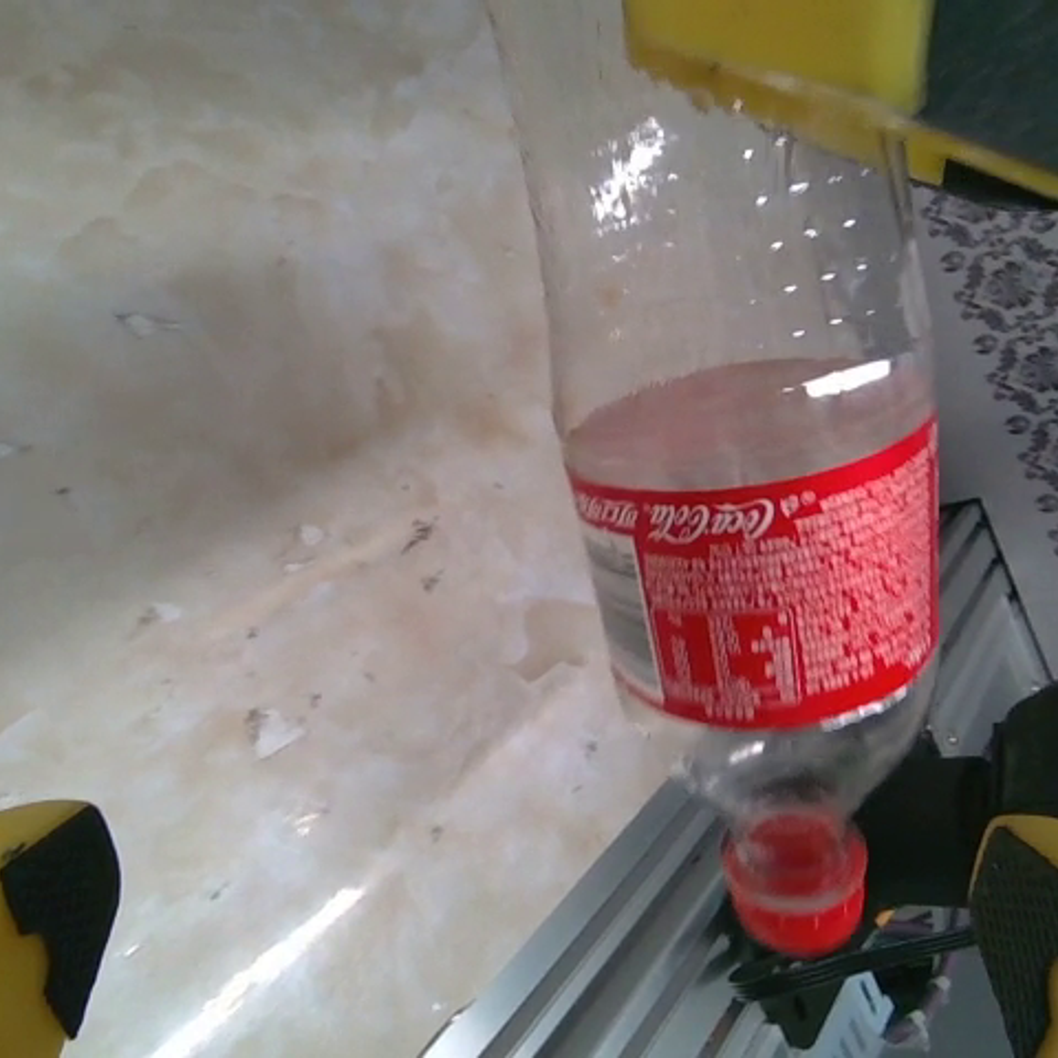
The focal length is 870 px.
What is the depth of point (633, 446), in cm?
13.4
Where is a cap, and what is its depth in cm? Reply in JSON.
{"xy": [794, 871], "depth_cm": 18.8}
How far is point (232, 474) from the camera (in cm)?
24.0
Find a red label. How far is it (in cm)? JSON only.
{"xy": [774, 605], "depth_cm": 13.4}
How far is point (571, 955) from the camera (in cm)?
28.5
